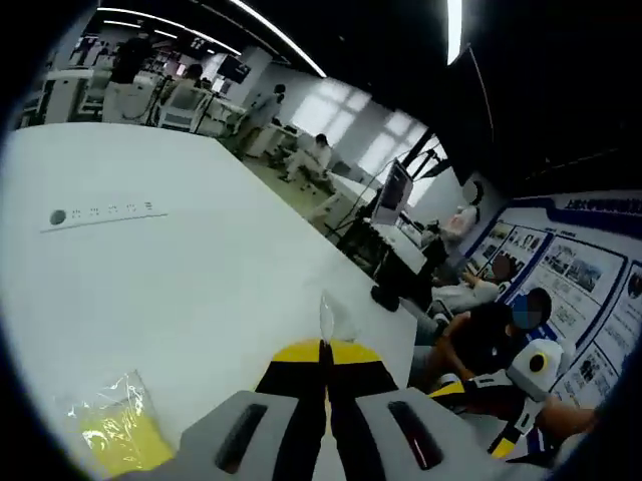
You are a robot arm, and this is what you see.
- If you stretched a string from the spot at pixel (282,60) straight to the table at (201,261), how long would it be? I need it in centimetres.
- 694 cm
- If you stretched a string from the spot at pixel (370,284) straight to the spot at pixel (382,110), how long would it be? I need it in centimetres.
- 475 cm
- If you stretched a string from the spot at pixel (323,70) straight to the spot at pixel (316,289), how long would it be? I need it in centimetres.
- 583 cm
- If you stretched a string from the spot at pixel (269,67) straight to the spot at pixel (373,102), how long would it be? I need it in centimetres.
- 360 cm
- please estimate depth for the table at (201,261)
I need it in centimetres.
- 31 cm
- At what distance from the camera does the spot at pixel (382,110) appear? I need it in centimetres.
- 403 cm
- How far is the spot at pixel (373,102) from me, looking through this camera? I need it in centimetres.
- 407 cm
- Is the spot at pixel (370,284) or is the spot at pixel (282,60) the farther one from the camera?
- The spot at pixel (282,60)
